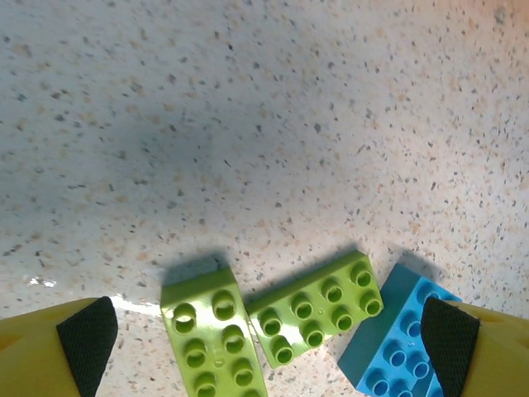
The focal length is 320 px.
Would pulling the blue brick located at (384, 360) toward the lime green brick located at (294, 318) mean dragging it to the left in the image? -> yes
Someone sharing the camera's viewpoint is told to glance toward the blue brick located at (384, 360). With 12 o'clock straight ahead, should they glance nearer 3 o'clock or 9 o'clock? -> 3 o'clock
